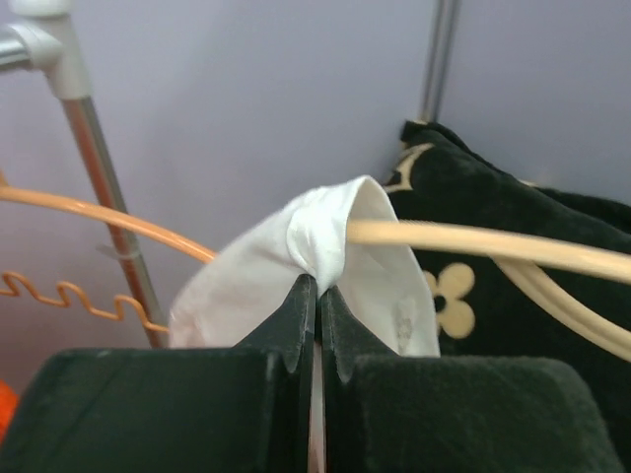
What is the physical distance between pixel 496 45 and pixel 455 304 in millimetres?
411

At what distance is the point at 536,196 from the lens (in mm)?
518

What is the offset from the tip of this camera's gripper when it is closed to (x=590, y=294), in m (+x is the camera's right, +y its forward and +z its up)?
(0.289, 0.259, -0.040)

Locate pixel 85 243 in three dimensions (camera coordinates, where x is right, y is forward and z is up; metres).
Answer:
(-0.299, 0.483, -0.005)

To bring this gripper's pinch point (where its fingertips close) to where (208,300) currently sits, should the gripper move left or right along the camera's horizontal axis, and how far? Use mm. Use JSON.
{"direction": "left", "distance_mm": 52}

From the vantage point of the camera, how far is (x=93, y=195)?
18.14 inches

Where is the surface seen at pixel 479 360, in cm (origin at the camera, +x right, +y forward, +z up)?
(1.4, 3.4, -1.1)

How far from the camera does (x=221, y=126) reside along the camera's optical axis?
1.682 ft

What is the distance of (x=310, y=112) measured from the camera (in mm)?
585

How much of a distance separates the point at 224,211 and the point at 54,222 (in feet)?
0.708

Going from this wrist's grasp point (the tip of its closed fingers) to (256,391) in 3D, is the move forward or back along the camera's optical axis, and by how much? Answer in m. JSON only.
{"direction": "back", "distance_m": 0.116}

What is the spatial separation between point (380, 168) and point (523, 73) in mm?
278

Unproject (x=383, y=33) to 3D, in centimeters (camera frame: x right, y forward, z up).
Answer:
(9.5, 58.8, 31.9)

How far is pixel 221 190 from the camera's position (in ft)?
1.841

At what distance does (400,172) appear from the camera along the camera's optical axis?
641 mm

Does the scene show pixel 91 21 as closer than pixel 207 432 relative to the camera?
No

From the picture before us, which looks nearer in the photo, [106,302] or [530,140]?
[106,302]

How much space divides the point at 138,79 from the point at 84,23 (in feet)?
0.225

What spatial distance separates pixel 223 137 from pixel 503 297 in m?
0.412

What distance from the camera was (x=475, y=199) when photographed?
0.533 m

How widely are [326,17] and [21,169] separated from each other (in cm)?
41.6

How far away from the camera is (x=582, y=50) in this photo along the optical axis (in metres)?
0.506

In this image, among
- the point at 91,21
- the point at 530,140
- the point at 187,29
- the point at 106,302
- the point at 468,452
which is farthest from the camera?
the point at 530,140

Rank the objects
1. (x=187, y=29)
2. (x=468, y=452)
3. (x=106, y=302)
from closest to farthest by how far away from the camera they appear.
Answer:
(x=468, y=452) < (x=187, y=29) < (x=106, y=302)

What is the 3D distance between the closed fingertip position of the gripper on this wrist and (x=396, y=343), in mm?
57

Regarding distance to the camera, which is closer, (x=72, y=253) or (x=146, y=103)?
(x=146, y=103)

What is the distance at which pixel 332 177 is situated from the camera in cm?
68.1
